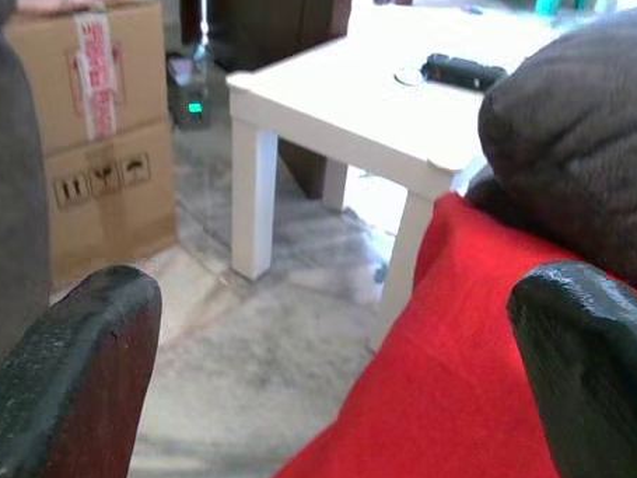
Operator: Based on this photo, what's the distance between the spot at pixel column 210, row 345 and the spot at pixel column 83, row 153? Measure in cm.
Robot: 34.1 cm.
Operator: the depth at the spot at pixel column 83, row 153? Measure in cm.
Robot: 81.4 cm.
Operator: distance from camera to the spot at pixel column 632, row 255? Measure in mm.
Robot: 284 mm.
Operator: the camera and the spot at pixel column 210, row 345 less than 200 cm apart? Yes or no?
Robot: Yes.
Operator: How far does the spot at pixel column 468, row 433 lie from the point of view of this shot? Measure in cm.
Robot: 28.3 cm.
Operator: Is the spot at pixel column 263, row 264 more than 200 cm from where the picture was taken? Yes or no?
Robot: No.
